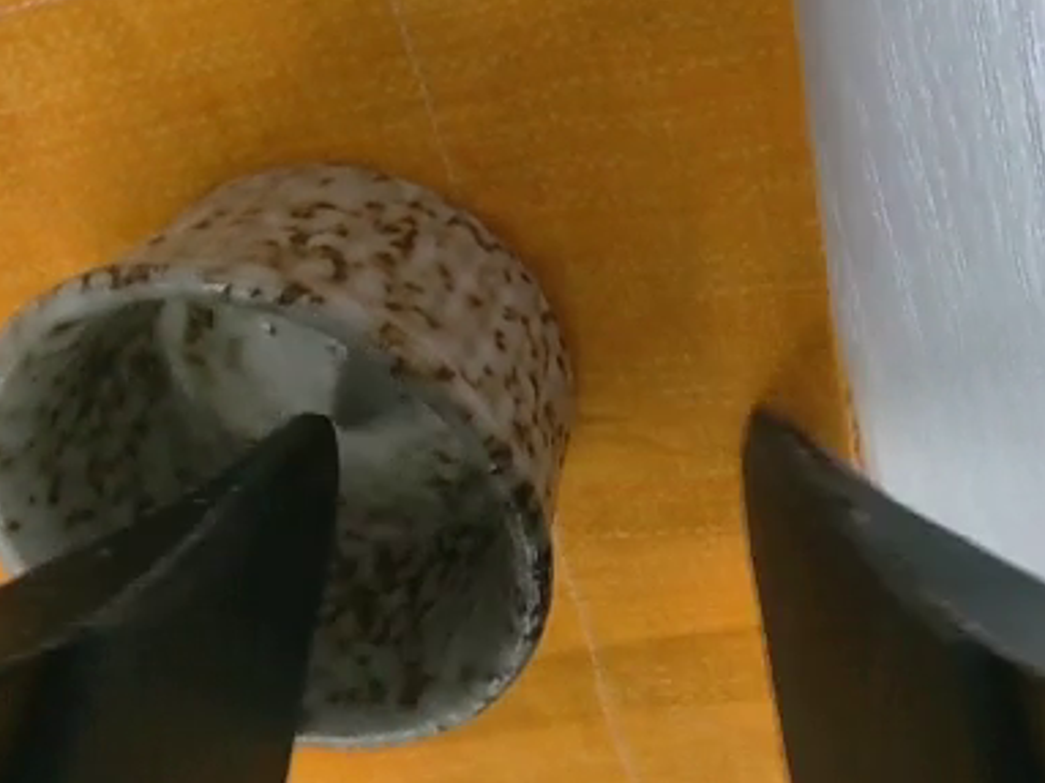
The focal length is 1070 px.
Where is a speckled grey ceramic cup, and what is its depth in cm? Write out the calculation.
Pixel: (336, 293)
Endpoints: (59, 287), (548, 568)
Span in the image = sqrt((548 - 59)^2 + (568 - 287)^2) = 564 px
Physical span ≈ 6.1 cm
Depth = focal length * physical span / span in the image = 1070 * 6.1 / 564 = 11.6 cm
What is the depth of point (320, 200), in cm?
12.9
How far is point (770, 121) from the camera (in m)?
0.13
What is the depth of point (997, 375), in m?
0.14
